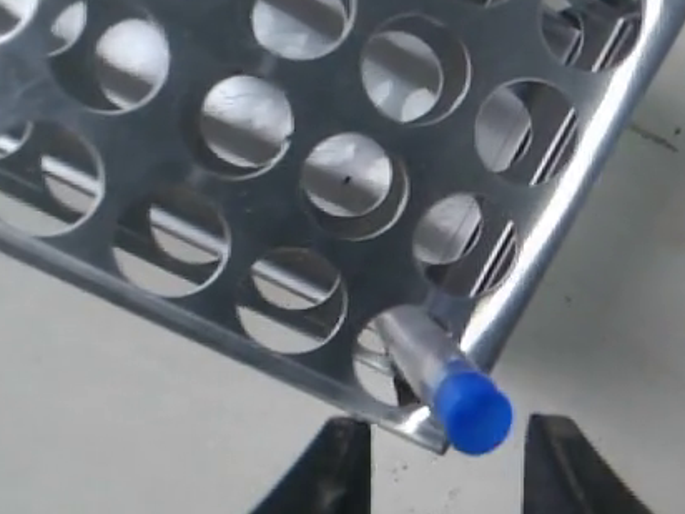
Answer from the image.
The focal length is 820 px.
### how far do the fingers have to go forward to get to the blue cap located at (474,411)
Around 1.7 centimeters.

